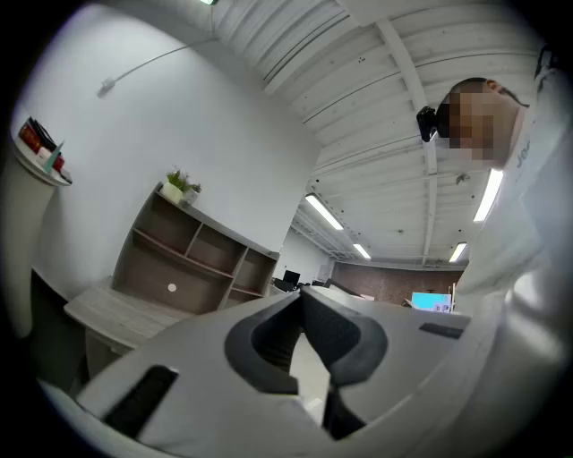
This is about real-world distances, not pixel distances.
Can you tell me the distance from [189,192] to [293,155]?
1.010 metres

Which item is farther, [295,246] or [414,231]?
[295,246]

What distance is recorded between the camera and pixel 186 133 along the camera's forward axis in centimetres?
65.4

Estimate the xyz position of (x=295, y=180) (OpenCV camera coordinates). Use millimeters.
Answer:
(47, -456, 1269)

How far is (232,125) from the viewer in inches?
33.64

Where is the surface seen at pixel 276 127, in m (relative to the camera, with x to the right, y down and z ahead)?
(-0.135, -0.961, 1.124)

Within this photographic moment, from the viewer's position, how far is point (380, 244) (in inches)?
137.93

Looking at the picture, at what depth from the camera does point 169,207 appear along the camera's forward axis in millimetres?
601

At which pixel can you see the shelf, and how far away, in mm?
(192,259), 613 mm

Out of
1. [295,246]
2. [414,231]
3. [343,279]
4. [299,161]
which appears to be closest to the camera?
[299,161]

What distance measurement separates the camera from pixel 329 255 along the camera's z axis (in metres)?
5.321

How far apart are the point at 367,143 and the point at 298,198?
1.102 metres

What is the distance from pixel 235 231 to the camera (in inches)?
35.06

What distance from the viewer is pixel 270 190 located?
108.7 cm

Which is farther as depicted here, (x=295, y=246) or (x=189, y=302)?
(x=295, y=246)

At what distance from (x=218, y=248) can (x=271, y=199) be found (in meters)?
0.554

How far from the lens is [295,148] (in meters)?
1.287

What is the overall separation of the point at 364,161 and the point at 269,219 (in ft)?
4.923
